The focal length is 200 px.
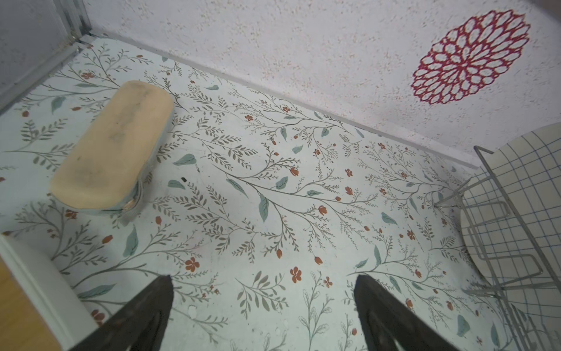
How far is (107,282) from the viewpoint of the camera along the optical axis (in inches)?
7.45

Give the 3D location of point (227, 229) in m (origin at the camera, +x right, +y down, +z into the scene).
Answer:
(-0.049, 0.065, 0.246)

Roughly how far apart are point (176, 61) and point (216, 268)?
1.177ft

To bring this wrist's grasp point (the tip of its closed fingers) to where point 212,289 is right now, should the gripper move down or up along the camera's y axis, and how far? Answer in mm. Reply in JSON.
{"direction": "down", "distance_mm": 66}

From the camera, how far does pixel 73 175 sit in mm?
191

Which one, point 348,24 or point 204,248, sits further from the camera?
point 348,24

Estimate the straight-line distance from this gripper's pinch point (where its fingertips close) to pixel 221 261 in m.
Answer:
0.148

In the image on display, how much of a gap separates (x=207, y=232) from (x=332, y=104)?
377 millimetres

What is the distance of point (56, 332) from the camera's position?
135 mm

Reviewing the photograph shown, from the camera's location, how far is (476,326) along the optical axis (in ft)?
0.942

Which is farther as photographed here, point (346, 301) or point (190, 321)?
point (346, 301)

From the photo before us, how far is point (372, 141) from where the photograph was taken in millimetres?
433

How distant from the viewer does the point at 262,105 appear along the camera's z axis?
0.378 metres

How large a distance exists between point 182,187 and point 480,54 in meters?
0.560

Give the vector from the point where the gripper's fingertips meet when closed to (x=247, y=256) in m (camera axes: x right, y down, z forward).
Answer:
(-0.024, 0.043, 0.142)

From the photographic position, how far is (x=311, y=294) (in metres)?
0.236

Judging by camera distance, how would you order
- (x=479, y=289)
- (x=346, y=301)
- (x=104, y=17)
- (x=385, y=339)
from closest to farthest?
(x=385, y=339), (x=346, y=301), (x=479, y=289), (x=104, y=17)

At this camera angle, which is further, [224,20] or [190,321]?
[224,20]

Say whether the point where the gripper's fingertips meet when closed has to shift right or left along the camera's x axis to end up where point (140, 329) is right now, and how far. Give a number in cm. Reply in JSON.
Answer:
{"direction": "left", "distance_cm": 4.1}

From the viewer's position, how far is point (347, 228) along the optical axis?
29.5cm

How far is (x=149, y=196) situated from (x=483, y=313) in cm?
51.4

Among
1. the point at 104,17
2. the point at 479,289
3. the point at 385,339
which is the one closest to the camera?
the point at 385,339

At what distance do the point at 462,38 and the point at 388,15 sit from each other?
0.467 ft

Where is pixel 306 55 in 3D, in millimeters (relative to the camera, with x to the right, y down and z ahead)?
(77, -217, 384)

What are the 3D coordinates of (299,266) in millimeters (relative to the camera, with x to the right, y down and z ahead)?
(41, 109, 249)

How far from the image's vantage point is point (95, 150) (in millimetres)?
208

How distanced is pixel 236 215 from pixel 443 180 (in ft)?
1.613
